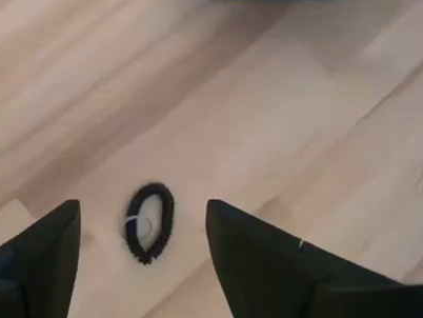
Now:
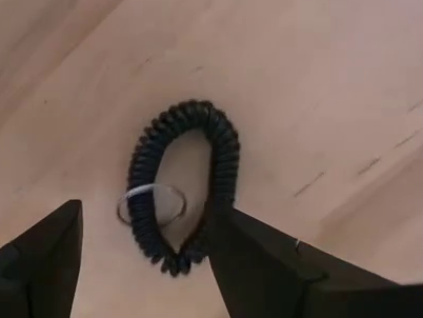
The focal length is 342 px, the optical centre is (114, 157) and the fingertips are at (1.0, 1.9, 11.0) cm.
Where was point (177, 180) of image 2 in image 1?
[147, 217]
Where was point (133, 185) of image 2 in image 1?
[128, 216]
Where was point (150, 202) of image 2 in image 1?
[135, 225]
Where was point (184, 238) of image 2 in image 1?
[150, 245]
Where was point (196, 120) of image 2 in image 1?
[156, 190]
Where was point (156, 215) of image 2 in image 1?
[137, 232]
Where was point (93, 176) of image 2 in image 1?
[107, 213]
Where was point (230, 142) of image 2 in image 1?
[170, 201]
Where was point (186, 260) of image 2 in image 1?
[150, 256]
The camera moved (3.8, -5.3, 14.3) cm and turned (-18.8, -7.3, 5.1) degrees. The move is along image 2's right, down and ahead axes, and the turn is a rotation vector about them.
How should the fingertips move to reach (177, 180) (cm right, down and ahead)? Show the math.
Match in image 1: (147, 217)
Lens distortion: small
With the camera's turn undone = (147, 217) rotated by (18.8, 7.3, -5.1) degrees = (192, 99)
Parallax in y = 99 - 180 = -81 px
Pixels from centre = 99 - 157 = -58 px
Depth = (focal length * move down - pixels from centre * move ahead) / parallax = (342 * (-5.3) - (-58) * 14.3) / (-81) = (-1812.6 - (-829.4)) / (-81) = -983.2 / (-81) = 12.1 cm
Right of the camera = (x - centre x) * depth / focal length = (177 - 114) * 12.1 / 342 = 2.2 cm
Down from the camera = (y - centre y) * depth / focal length = (180 - 157) * 12.1 / 342 = 0.8 cm
From the fingertips = (right, down, depth) - fingertips = (2.2, 0.8, 12.1) - (1.0, 1.9, 11.0) = (1.2, -1.1, 1.1) cm
If I closed now, would that point be between the fingertips? maybe
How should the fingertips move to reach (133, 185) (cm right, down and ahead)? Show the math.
Match in image 1: (128, 216)
Lens distortion: small
With the camera's turn undone = (128, 216) rotated by (18.8, 7.3, -5.1) degrees = (173, 99)
Parallax in y = 99 - 185 = -86 px
Pixels from centre = 99 - 157 = -58 px
Depth = (focal length * move down - pixels from centre * move ahead) / parallax = (342 * (-5.3) - (-58) * 14.3) / (-86) = (-1812.6 - (-829.4)) / (-86) = -983.2 / (-86) = 11.4 cm
Right of the camera = (x - centre x) * depth / focal length = (133 - 114) * 11.4 / 342 = 0.6 cm
Down from the camera = (y - centre y) * depth / focal length = (185 - 157) * 11.4 / 342 = 0.9 cm
From the fingertips = (right, down, depth) - fingertips = (0.6, 0.9, 11.4) - (1.0, 1.9, 11.0) = (-0.4, -1.0, 0.4) cm
If I closed now, would that point be between the fingertips? maybe
